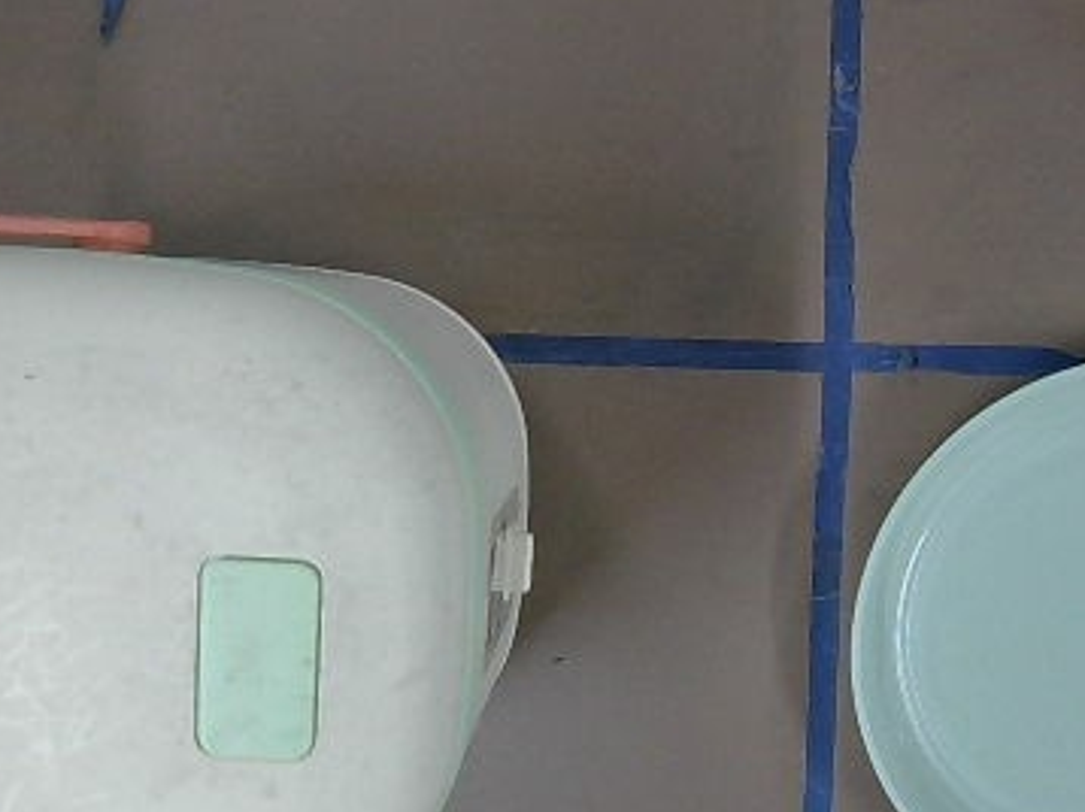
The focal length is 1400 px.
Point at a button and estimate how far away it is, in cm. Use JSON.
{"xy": [265, 658], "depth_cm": 30.3}
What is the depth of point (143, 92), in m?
0.467
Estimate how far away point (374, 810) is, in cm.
31.3
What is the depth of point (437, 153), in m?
0.469
